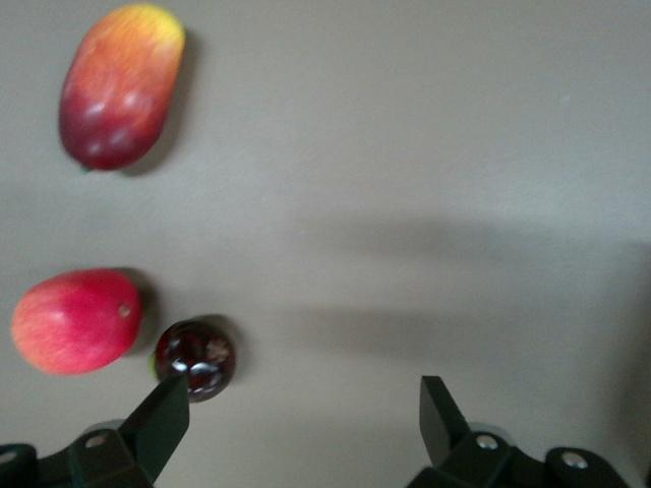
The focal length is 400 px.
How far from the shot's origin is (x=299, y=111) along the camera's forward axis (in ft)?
1.011

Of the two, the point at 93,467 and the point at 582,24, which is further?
the point at 582,24

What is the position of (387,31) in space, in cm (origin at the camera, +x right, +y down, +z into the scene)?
(4.5, -16.8, 30.3)

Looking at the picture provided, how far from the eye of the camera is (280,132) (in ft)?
1.016

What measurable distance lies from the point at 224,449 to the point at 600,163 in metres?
0.393

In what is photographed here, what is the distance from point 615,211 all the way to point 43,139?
1.520ft

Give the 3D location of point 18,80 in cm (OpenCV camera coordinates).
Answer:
(-24.0, -13.0, 30.3)

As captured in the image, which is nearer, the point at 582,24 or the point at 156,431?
the point at 156,431

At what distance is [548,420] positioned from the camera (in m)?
0.337

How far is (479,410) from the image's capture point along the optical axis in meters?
0.335

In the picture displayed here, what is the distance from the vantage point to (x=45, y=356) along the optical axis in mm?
260

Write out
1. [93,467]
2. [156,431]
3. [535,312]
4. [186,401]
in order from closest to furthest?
[93,467], [156,431], [186,401], [535,312]

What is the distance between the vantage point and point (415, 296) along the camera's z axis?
324 mm

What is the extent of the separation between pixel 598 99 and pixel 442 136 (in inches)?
5.02

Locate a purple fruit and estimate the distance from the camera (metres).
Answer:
[194, 358], 0.278 metres

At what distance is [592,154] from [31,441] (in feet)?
1.723

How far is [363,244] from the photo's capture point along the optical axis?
319 millimetres

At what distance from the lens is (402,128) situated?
1.018 feet
